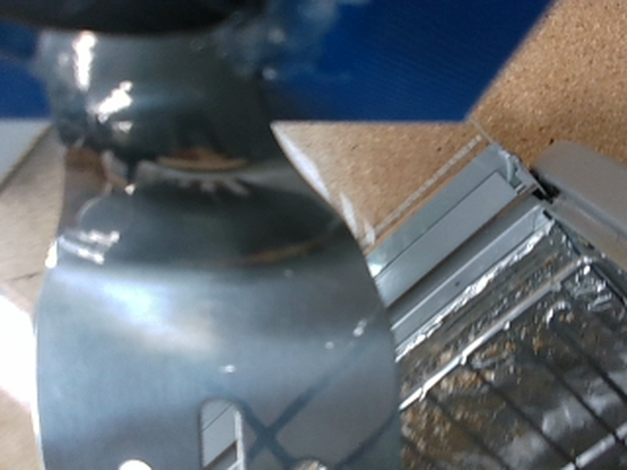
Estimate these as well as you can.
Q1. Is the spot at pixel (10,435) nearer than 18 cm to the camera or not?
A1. no

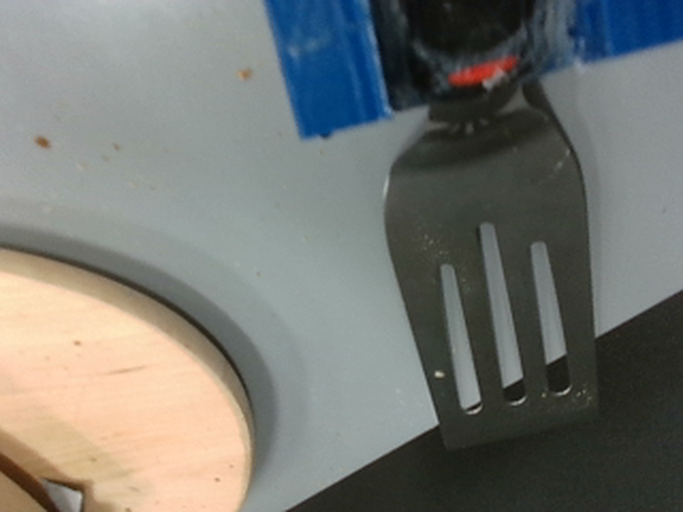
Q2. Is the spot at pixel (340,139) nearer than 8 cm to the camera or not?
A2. no

